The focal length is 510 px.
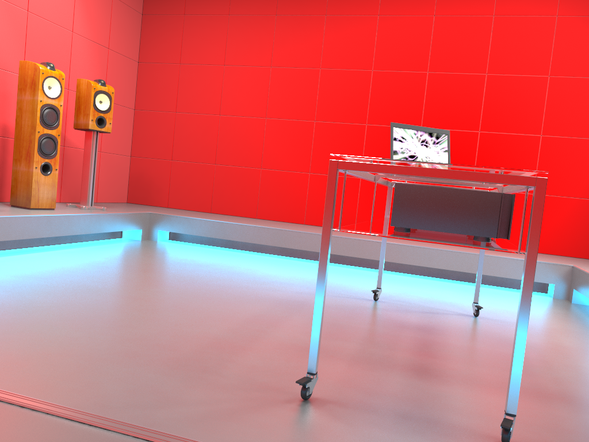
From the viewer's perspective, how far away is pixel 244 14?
5067 mm

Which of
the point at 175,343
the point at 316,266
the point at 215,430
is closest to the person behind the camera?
the point at 215,430

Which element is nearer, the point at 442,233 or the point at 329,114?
the point at 442,233

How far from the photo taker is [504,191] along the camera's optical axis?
1.91 meters

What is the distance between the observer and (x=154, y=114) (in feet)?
17.7

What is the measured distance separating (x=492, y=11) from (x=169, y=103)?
10.5 feet

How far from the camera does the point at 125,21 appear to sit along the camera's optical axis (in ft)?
16.9

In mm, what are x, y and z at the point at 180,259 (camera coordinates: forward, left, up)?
(3670, 817, -275)

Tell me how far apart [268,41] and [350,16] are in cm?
83

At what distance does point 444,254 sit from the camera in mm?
3827

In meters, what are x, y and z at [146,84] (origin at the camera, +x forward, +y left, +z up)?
(5.40, 1.56, 1.44)

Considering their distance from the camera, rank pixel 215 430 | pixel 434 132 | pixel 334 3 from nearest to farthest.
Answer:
pixel 215 430 → pixel 434 132 → pixel 334 3

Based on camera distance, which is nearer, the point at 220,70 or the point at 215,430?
the point at 215,430

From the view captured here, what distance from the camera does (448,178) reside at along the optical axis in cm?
132

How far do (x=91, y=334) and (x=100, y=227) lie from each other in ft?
7.40

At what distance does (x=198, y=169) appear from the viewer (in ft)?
17.3

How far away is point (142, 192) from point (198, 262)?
217 centimetres

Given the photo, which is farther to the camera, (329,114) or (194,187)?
(194,187)

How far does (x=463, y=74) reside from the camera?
4.50 metres

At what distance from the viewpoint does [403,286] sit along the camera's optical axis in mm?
3466

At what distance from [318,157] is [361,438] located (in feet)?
12.6

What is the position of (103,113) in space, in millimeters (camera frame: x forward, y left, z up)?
(4183, 1563, 880)

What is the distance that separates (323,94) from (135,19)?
7.08ft
